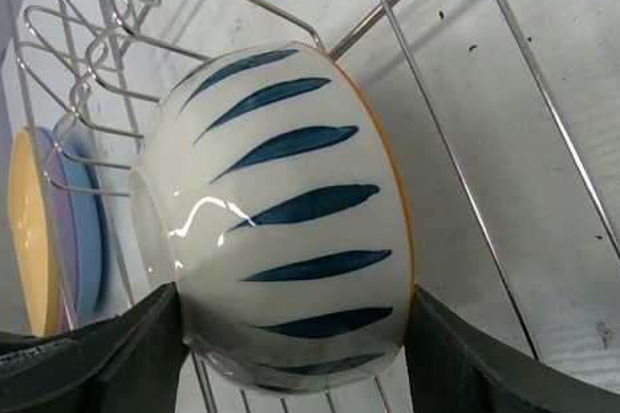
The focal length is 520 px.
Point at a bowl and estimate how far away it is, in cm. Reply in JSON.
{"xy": [267, 197], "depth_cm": 12.2}
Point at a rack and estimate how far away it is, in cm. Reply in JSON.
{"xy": [547, 170], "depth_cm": 15.1}
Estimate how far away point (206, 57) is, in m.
0.28
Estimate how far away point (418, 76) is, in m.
0.18
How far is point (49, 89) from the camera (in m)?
0.50
